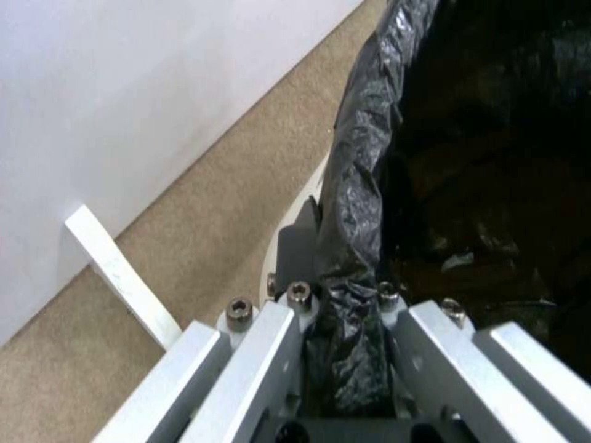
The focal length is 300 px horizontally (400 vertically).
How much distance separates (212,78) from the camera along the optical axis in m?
0.375

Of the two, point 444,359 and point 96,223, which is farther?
point 96,223

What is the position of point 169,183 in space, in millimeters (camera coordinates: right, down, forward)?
(-174, -40, 419)

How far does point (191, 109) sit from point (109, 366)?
24.9 cm

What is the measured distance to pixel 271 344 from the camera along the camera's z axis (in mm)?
72

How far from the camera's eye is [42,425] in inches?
12.38

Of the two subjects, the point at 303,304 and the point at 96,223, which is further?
the point at 96,223

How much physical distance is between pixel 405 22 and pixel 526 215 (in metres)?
0.164

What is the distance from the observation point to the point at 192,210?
440 mm

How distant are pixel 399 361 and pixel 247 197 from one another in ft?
1.326

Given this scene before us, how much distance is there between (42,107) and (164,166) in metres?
0.167

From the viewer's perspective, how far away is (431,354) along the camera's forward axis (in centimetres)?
6.9

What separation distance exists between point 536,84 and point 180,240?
0.399 metres

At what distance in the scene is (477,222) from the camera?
8.60 inches

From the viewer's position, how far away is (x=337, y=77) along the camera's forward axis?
0.616m

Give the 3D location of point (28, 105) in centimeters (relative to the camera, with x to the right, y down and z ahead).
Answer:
(-18.9, -6.2, 21.2)

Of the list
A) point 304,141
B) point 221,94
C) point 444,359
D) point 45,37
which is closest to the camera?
point 444,359

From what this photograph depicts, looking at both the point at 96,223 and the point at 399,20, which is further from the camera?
the point at 96,223

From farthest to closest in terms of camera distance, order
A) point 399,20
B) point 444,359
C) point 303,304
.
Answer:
1. point 399,20
2. point 303,304
3. point 444,359

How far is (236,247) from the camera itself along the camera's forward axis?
43.7 centimetres

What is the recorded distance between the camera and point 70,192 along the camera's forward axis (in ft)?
0.924

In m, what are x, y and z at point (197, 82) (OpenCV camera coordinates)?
(-0.115, -0.123, 0.354)

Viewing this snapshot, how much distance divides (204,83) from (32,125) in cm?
18.4
